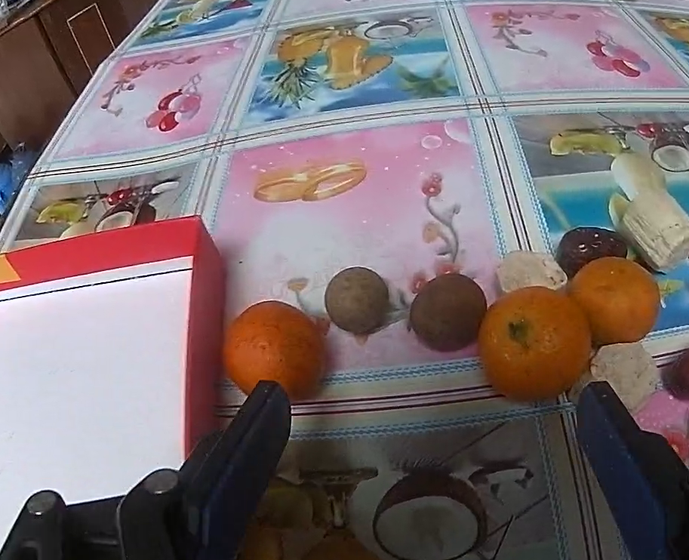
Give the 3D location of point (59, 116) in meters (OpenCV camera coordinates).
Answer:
(-0.928, -0.487, 1.208)

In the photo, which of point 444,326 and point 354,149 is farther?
point 354,149

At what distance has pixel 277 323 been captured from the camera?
14.0 centimetres

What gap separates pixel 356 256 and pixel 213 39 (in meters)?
0.261

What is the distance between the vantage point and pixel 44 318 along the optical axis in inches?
7.29

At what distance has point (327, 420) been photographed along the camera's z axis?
0.148m

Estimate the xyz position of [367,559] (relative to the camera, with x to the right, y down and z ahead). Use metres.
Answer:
(0.003, 0.082, 0.120)

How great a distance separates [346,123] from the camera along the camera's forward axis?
23.1 cm

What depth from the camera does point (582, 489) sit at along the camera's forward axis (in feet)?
0.382

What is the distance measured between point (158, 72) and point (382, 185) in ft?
0.744

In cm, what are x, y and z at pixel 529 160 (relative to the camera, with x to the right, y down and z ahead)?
(8.2, -5.4, 19.4)

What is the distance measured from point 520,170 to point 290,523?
16.8 cm

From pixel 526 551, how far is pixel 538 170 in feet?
0.508

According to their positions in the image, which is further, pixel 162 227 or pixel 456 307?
pixel 162 227

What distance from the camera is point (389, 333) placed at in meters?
0.162

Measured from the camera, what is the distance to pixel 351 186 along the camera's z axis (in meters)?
0.205

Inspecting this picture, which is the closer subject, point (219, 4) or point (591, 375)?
point (591, 375)

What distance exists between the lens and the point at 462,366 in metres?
0.149

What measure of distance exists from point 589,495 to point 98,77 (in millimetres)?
418

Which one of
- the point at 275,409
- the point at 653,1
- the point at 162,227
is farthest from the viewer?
the point at 653,1

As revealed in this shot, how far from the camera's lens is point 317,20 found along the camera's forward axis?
31.6 cm

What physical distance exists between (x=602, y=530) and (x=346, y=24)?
33.4 centimetres

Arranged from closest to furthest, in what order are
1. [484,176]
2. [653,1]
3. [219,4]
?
[484,176], [653,1], [219,4]
